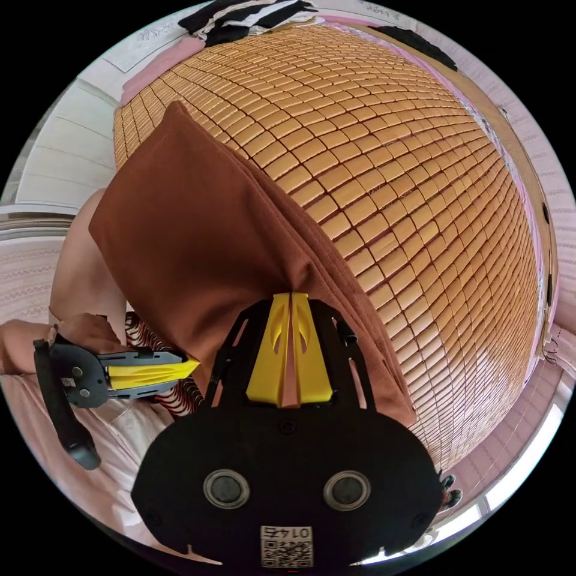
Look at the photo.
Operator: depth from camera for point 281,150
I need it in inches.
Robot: Point 281,150 is at a depth of 6.6 inches.
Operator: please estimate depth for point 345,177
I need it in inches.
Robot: The distance between the lens and point 345,177 is 6.8 inches.
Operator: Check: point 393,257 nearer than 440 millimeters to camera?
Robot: Yes.
